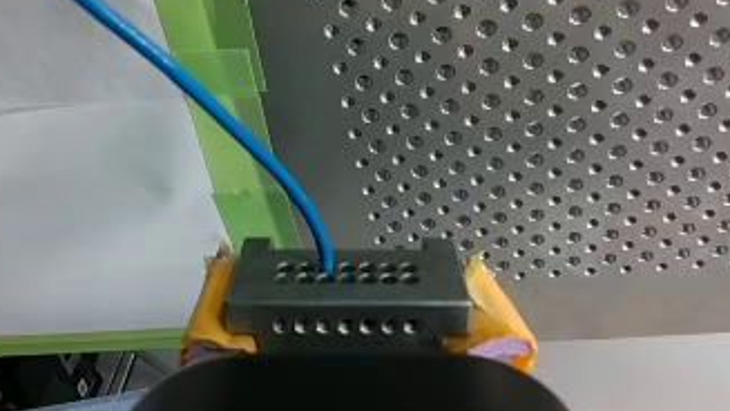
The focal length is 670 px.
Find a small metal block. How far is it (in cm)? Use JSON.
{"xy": [389, 304], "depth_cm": 11.0}
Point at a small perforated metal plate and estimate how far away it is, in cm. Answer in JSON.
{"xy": [534, 99], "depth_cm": 33.2}
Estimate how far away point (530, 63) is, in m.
0.320
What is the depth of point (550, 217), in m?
0.380
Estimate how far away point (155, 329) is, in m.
0.495
